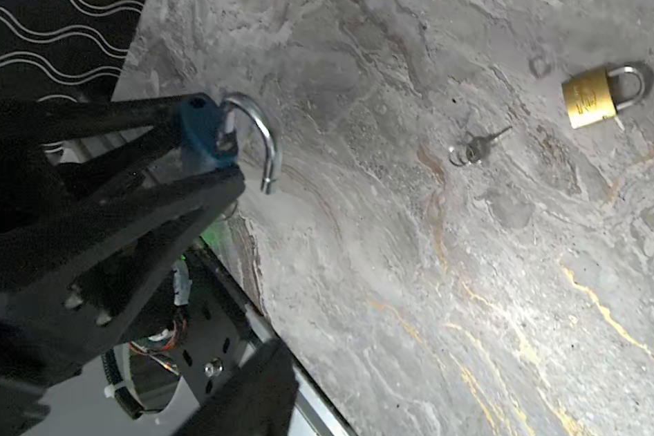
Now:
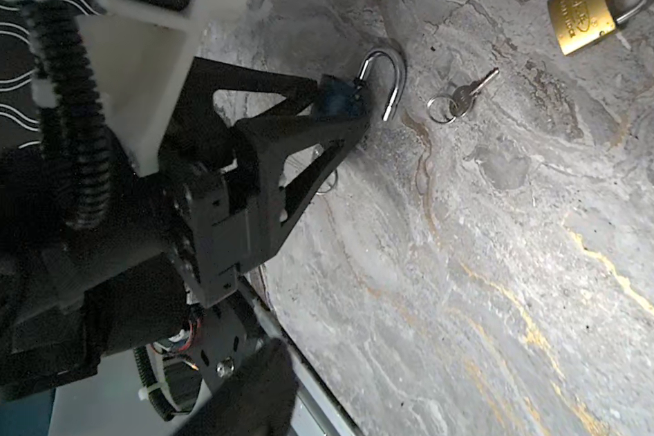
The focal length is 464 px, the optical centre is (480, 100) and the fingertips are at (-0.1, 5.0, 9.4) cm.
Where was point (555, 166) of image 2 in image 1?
[555, 213]
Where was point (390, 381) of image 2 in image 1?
[388, 385]
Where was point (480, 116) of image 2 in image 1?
[492, 164]
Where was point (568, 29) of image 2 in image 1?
[578, 108]
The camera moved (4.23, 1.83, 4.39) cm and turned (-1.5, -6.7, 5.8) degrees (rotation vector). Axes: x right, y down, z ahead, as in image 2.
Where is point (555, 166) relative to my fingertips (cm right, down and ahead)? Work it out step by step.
Same point in image 1: (555, 213)
Lens distortion: small
Corrected for the turn = (555, 213) rotated by (1.5, 6.7, -5.8) degrees = (622, 192)
Disparity in x = 622 - 555 = 67 px
Pixels from centre = 622 - 480 = 142 px
Depth = (focal length * move right - pixels from centre * move ahead) / disparity = (464 * 4.23 - 142 * 4.39) / 67 = (1962.72 - 623.38) / 67 = 1339.34 / 67 = 20.0 cm
Right of the camera: about 3.3 cm
Down from the camera: about 2.7 cm
From the fingertips = (right, down, depth) - fingertips = (3.3, 2.7, 20.0) - (-0.1, 5.0, 9.4) = (3.4, -2.3, 10.6) cm
Would the fingertips close on that exact spot? no
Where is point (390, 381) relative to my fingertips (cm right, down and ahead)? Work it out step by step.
Same point in image 1: (388, 385)
Lens distortion: small
Corrected for the turn = (388, 385) rotated by (1.5, 6.7, -5.8) degrees = (472, 370)
Disparity in x = 472 - 390 = 82 px
Pixels from centre = 472 - 480 = -8 px
Depth = (focal length * move right - pixels from centre * move ahead) / disparity = (464 * 4.23 - (-8) * 4.39) / 82 = (1962.72 - (-35.12)) / 82 = 1997.84 / 82 = 24.4 cm
Right of the camera: about -4.7 cm
Down from the camera: about 13.9 cm
From the fingertips = (right, down, depth) - fingertips = (-4.7, 13.9, 24.4) - (-0.1, 5.0, 9.4) = (-4.6, 8.9, 15.0) cm
Would the fingertips close on that exact spot? no
